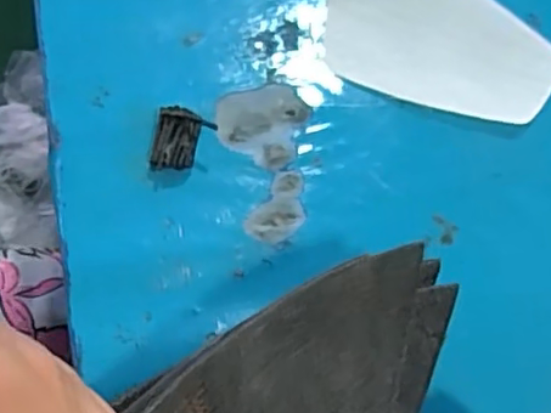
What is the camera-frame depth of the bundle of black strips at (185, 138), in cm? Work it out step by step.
Opposite edges: (154, 129), (216, 129)
Actual size parallel to the image plane ≈ 2.4 cm
Apparent size = 216 − 154 = 62 px
Focal length ≈ 720 px
Distance from the camera = focal length × actual size / apparent size = 720 × 2.4 / 62 = 27.9 cm
